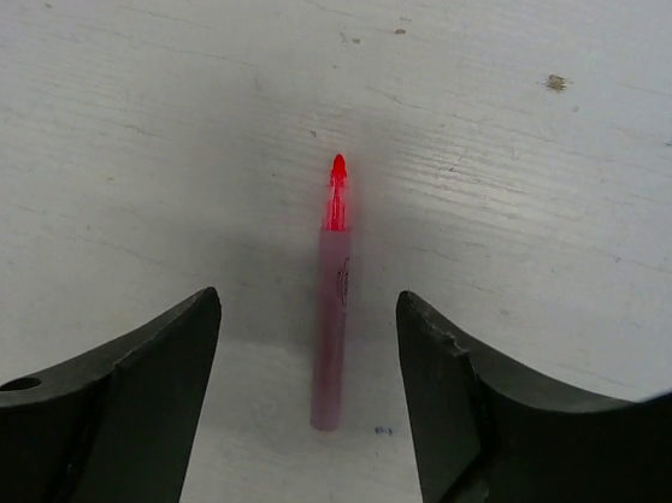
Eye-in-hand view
- what is distance of pixel [87, 305] to the camera
- 18.3 centimetres
- Distance, pixel [68, 223] to pixel [148, 392]?
- 11.4 centimetres
- Could you estimate how far pixel [186, 205] is from the camera?
- 17.5 centimetres
- Estimate depth: pixel [526, 378].
- 8.3 centimetres
